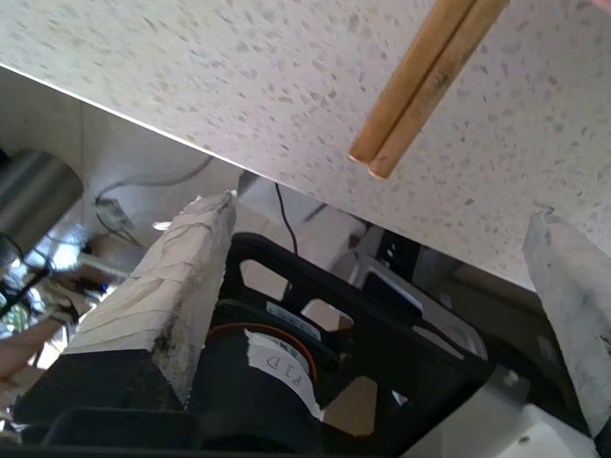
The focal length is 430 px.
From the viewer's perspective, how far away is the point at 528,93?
139 mm

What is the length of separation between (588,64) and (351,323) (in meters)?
0.20

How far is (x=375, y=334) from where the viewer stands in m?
0.28

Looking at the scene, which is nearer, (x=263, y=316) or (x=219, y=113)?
(x=219, y=113)

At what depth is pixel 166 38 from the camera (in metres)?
0.15

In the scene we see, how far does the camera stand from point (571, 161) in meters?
0.15

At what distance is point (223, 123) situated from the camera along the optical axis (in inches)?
6.74

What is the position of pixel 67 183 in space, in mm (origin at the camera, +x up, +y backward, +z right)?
(134, -1326, -696)

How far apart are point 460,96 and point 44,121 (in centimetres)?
134.2

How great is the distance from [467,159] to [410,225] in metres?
0.04

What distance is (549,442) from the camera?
0.34m

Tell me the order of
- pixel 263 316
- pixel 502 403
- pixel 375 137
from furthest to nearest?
pixel 502 403 > pixel 263 316 > pixel 375 137

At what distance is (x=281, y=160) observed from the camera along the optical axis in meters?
0.18

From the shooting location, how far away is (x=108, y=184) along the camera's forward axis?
53.23 inches

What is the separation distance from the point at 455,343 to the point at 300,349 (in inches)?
6.73

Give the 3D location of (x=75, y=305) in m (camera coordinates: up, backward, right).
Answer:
(-0.313, -1.819, -0.929)

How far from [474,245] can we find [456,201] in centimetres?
2.9

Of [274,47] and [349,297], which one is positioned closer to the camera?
[274,47]

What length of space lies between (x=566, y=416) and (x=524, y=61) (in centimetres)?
37.8

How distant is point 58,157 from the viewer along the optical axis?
4.272 feet

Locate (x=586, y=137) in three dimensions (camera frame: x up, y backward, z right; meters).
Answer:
(0.033, -0.146, 0.101)

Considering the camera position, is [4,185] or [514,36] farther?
[4,185]

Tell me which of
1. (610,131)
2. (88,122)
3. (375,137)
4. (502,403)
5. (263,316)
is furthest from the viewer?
(88,122)
